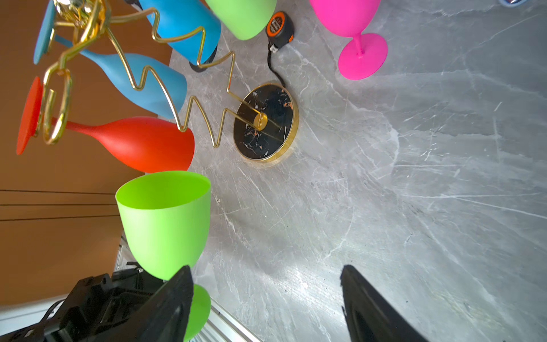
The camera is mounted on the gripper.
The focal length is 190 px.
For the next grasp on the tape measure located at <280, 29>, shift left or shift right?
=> Right
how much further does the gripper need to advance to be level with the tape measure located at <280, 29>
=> Around 0.394 m
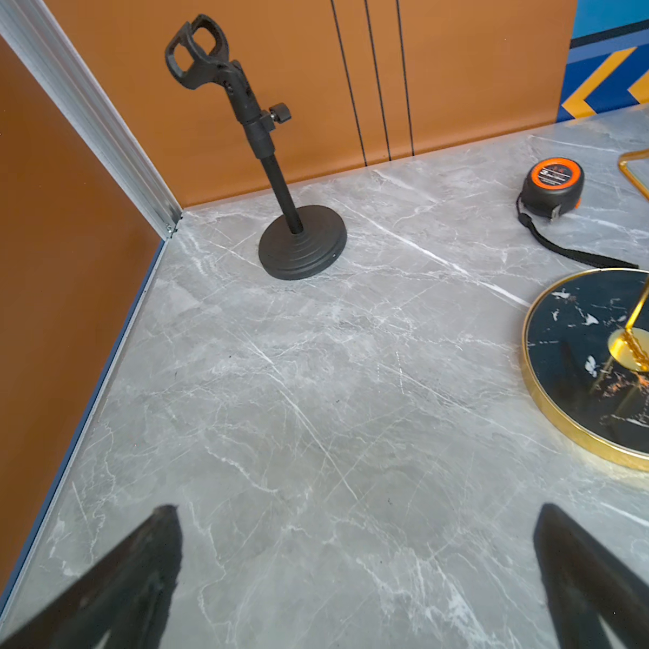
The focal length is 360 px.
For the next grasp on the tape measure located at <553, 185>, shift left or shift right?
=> Right
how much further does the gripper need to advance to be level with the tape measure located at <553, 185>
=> Around 0.320 m
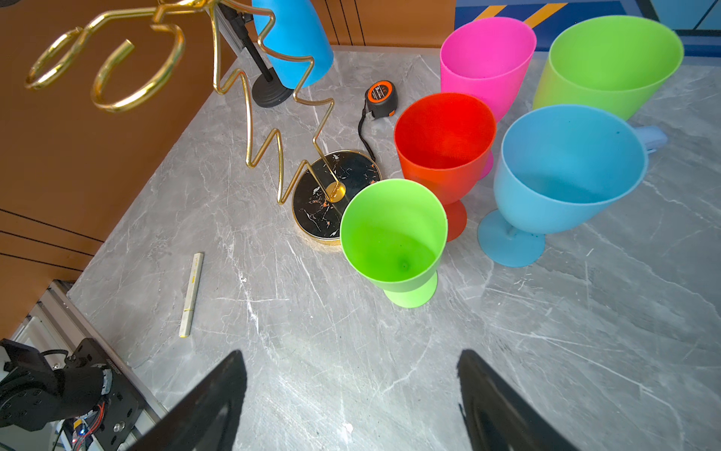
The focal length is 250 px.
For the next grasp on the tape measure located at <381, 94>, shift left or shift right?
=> Right
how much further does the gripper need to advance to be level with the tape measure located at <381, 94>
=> Around 0.423 m
